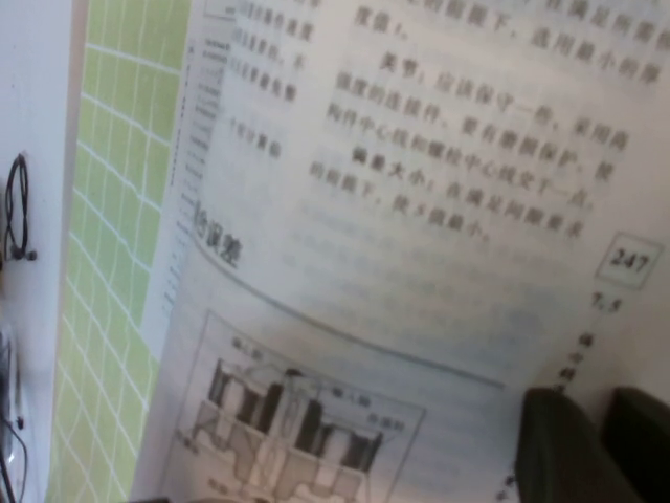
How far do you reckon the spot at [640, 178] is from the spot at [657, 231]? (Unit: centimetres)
1.0 centimetres
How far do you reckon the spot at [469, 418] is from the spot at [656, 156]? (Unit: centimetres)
5.6 centimetres
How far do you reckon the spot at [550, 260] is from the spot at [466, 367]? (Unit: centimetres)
2.5 centimetres
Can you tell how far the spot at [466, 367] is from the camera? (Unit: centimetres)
11.8 centimetres
